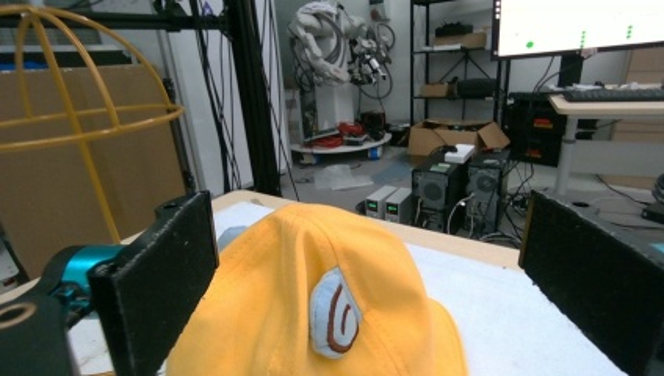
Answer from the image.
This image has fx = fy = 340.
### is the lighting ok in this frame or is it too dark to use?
Lighting is fine, the scene is bright enough to make things out clearly.

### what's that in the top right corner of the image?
It's a monitor with a mostly white screen showing some green dots.

### In this photo, does point (282, 260) lie less than 0.1 metres from the point the shot was taken from? True or false?
false

### Which of the point at (313, 259) and point (185, 238) is at the front, depth-wise?
point (185, 238)

### I'd like to know the distance between the point at (313, 259) and point (378, 168).
around 2.552 metres

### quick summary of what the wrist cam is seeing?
A yellow cap on a white-topped table between two black gripper jaws, with a cluttered lab behind it that has computer towers, cardboard boxes, shelving and a robot arm.

